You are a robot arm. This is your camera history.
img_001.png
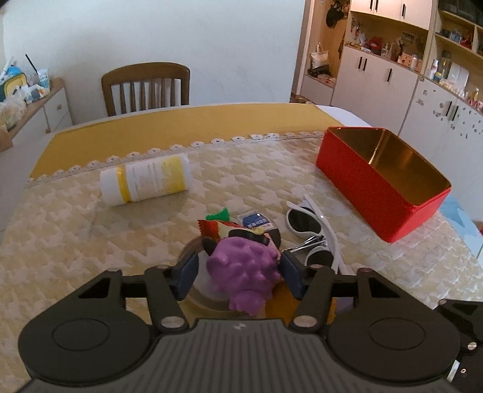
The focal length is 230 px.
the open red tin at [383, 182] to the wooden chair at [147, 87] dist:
108.7cm.
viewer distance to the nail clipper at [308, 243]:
21.9cm.
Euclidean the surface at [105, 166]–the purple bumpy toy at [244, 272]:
28.2cm.
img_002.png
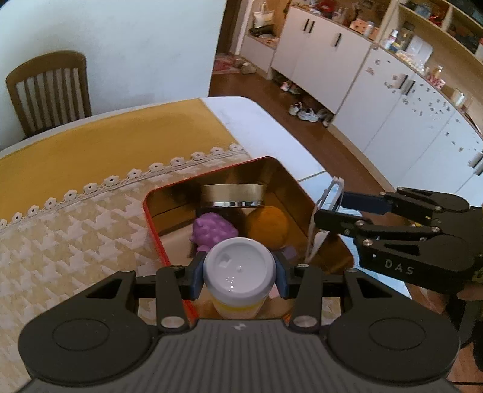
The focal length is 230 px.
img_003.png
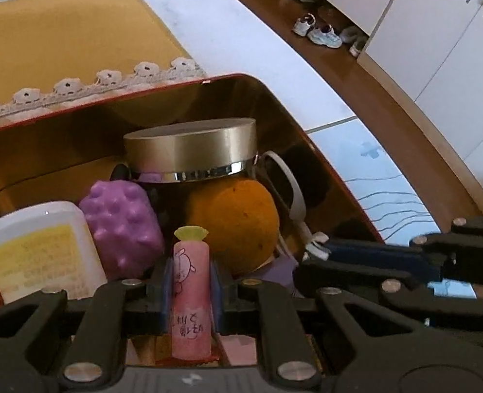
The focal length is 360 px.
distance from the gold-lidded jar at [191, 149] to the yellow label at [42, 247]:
8.6cm.
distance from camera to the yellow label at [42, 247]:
11.7cm.
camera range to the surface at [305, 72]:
37.2cm.
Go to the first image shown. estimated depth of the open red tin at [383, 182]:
22.7cm.
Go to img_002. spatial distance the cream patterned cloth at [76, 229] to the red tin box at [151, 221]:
13.2cm.
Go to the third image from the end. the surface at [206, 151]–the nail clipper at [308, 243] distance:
21.1cm.
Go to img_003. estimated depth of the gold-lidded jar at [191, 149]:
17.6cm.
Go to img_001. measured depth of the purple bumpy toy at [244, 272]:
13.6cm.
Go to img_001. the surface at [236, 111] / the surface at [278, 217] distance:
31.0cm.
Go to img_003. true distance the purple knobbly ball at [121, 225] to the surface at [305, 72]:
28.6cm.
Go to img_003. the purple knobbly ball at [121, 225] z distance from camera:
15.9cm.
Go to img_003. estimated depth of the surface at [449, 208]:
152.2cm.
